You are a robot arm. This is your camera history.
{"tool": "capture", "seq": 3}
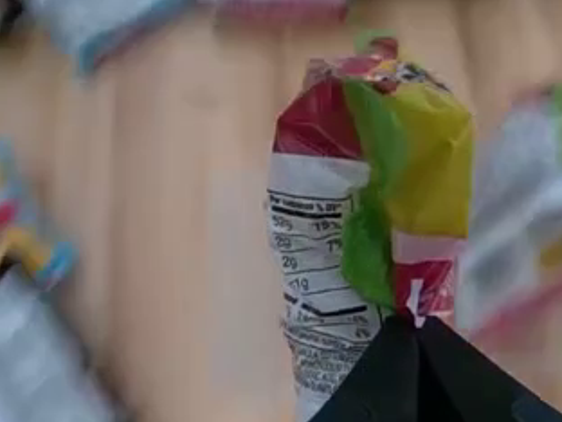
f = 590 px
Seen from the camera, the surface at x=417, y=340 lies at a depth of 3.5 in.
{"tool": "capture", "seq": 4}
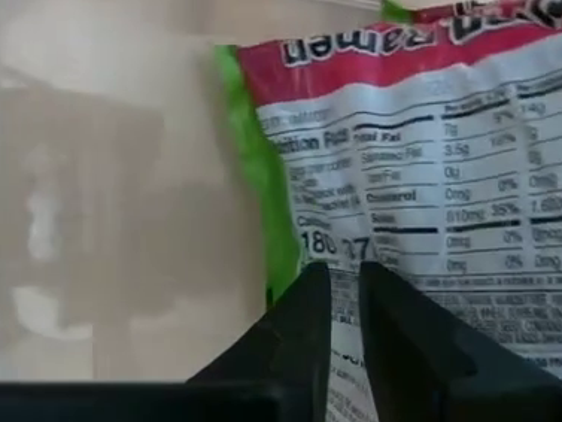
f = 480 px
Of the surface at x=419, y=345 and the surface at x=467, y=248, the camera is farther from the surface at x=467, y=248.
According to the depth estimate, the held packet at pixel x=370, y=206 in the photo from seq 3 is 4.3 in from the camera.
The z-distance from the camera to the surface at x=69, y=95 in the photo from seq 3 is 19.7 in.
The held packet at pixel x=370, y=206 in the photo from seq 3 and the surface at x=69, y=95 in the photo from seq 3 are 17.4 in apart.
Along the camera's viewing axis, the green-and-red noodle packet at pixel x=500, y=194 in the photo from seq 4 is 3.6 in out.
